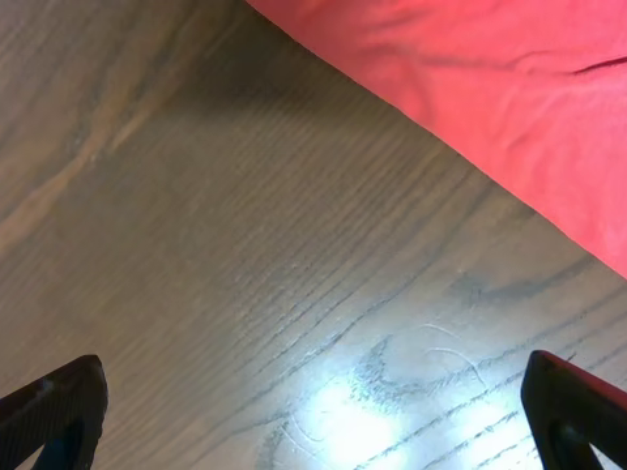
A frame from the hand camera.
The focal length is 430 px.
Find the distance between pixel (167, 297) and the red T-shirt at (525, 106). [inches] Answer in JSON.
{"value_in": 8.6}
Tell me how far into the scene pixel (3, 63) sits, measured from the camera. [inches] Answer in JSON.
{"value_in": 9.3}
Is the separation between the red T-shirt at (525, 106) and the camera under 20 in? Answer in JSON.
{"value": true}
Depth of pixel (38, 199) from the viewer? [inches] Answer in JSON.
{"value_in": 9.6}
